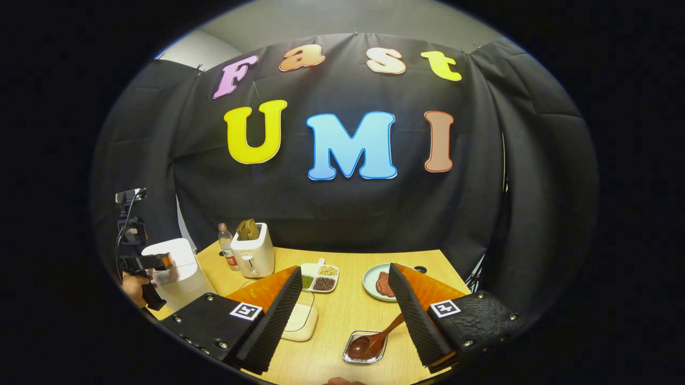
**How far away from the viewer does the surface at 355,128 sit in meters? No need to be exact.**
approximately 0.64 meters

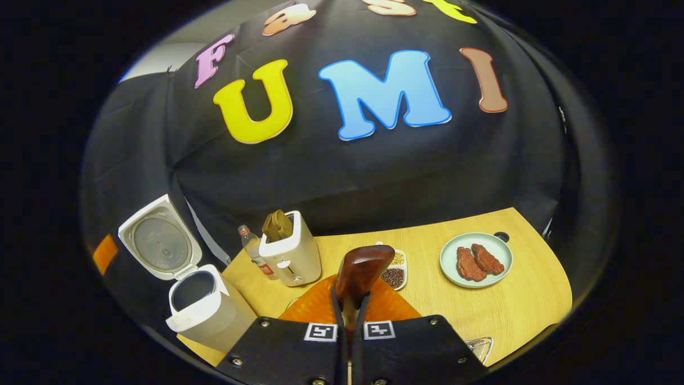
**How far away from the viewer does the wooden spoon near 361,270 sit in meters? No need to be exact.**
approximately 0.09 meters

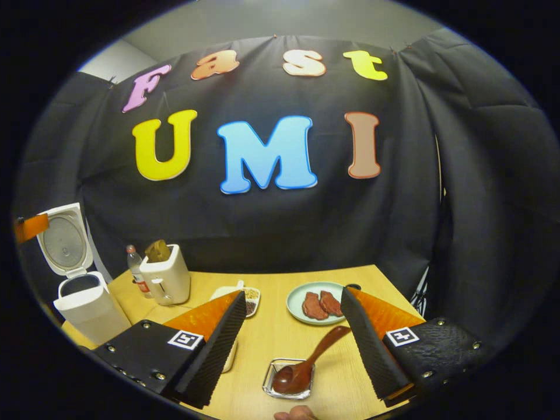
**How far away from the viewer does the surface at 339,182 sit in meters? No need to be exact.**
approximately 0.68 meters

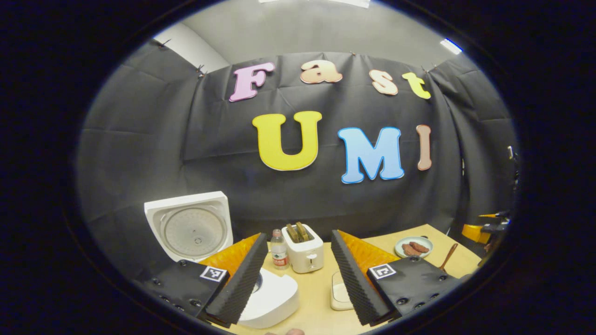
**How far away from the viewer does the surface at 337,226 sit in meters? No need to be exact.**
approximately 0.77 meters

